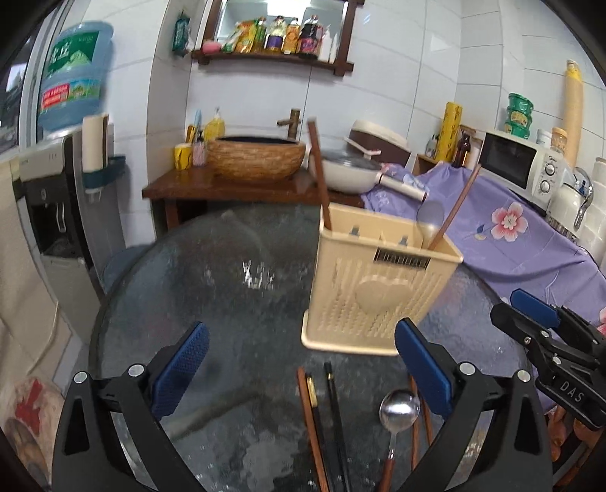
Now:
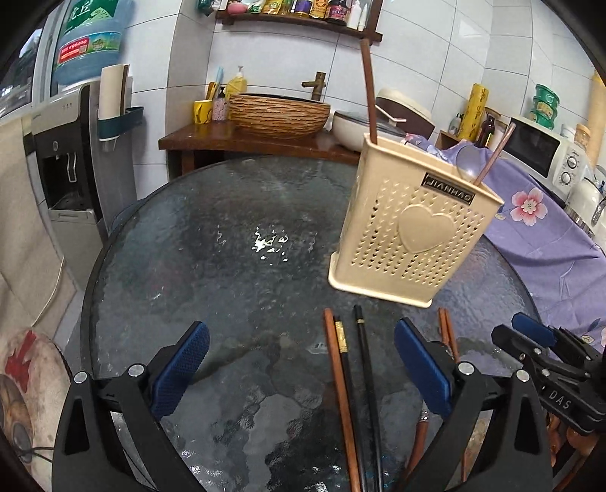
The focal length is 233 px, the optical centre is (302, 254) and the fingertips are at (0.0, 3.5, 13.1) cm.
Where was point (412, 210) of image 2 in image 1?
[367, 283]
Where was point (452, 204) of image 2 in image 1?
[407, 270]
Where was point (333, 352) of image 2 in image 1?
[305, 406]
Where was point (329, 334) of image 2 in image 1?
[302, 391]
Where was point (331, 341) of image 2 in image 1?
[304, 397]
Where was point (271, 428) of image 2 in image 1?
[258, 468]
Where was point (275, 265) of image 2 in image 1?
[259, 314]
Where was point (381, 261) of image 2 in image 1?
[345, 325]
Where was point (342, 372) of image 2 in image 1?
[314, 424]
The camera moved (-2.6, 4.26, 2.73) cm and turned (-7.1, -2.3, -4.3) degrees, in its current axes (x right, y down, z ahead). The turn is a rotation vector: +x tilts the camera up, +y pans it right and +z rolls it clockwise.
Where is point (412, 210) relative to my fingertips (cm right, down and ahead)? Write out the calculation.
Match in image 1: (367, 283)
Lens distortion: too large to triangulate
Depth by eye ≈ 18.0 cm
Right of the camera ≈ 9.4 cm
Down from the camera ≈ -3.8 cm
From the fingertips = (right, down, depth) - fingertips = (9.4, -3.8, 18.0) - (0.0, 3.5, 13.1) = (9.4, -7.3, 4.9) cm
Between the fingers? no
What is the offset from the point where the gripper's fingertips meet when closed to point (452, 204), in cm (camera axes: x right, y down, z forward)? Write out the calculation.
Match in image 1: (407, 270)
Lens distortion: too large to triangulate
Depth by eye ≈ 16.9 cm
Right of the camera ≈ 13.0 cm
Down from the camera ≈ -4.4 cm
From the fingertips = (right, down, depth) - fingertips = (13.0, -4.4, 16.9) - (0.0, 3.5, 13.1) = (13.0, -7.9, 3.8) cm
Between the fingers? no
